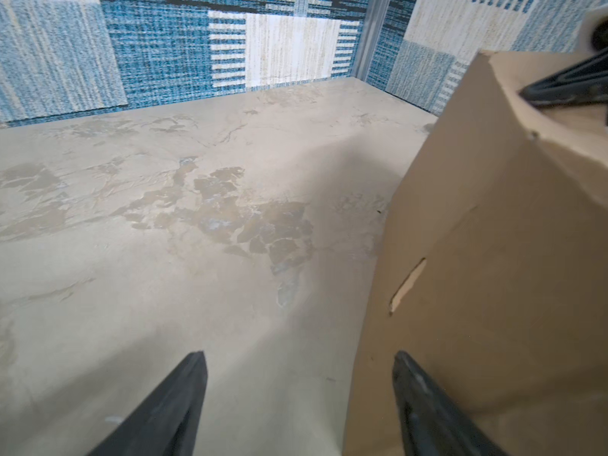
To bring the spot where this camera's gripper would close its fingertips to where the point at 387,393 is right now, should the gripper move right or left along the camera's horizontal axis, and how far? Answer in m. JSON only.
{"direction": "right", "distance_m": 0.041}

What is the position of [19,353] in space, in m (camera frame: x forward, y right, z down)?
(0.140, -0.159, 0.066)

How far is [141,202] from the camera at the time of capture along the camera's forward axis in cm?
23.1

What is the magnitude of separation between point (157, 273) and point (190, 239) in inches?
1.41

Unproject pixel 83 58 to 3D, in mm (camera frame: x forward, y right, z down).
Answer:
(307, -279, -200)

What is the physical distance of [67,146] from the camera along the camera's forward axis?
263 mm

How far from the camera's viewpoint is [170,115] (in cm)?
34.7

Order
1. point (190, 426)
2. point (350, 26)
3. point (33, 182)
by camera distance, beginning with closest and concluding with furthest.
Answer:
point (190, 426)
point (33, 182)
point (350, 26)

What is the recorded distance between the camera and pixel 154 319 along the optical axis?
6.55 inches

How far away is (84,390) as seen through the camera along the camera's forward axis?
0.135 meters

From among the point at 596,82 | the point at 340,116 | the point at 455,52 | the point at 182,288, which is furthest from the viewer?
the point at 455,52

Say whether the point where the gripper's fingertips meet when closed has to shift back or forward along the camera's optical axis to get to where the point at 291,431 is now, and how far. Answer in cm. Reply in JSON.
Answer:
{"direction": "forward", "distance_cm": 4.7}

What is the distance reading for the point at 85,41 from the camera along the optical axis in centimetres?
30.1

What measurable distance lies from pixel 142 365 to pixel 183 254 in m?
0.078

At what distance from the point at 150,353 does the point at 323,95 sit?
0.506m

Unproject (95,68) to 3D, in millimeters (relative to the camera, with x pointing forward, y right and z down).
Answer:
(321, -274, -197)

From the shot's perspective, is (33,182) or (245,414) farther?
(33,182)

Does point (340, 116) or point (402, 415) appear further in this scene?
point (340, 116)

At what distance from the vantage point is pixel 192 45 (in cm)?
38.8

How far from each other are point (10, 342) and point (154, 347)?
3.06 inches

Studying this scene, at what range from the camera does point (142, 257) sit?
195 millimetres

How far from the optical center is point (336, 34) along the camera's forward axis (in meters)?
0.576

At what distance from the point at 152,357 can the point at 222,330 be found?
0.041m

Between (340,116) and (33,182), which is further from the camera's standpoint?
(340,116)

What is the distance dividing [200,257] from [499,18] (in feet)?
2.137

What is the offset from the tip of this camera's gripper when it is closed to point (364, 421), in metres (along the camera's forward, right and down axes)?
(0.034, 0.033, 0.041)

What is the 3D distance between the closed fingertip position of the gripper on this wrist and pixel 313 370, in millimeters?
79
